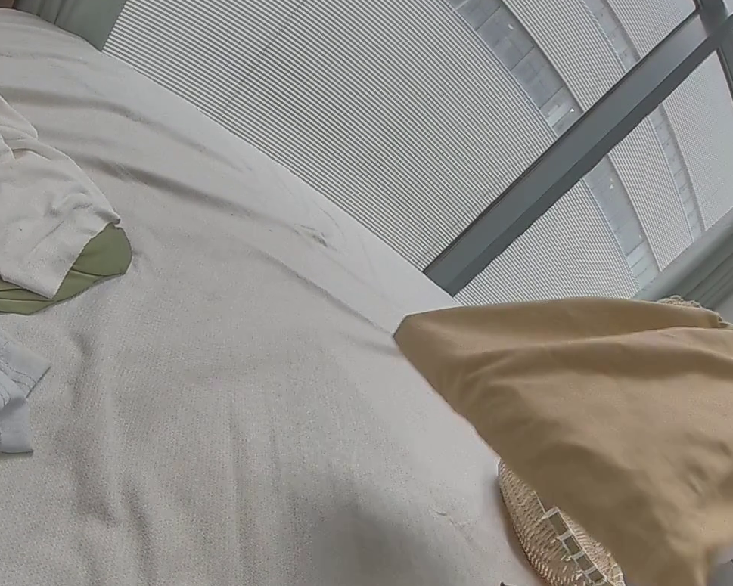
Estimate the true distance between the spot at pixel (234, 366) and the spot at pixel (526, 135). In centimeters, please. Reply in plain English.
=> 140.9 cm or so.
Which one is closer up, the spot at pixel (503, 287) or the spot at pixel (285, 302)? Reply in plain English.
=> The spot at pixel (285, 302) is nearer.
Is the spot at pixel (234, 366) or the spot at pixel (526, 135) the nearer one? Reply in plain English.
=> Looks like the spot at pixel (234, 366).
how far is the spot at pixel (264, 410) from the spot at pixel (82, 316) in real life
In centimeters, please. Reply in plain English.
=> The distance is about 16.0 cm.
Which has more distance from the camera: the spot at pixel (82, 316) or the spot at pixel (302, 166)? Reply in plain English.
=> The spot at pixel (302, 166).
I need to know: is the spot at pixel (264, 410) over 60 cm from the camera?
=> no
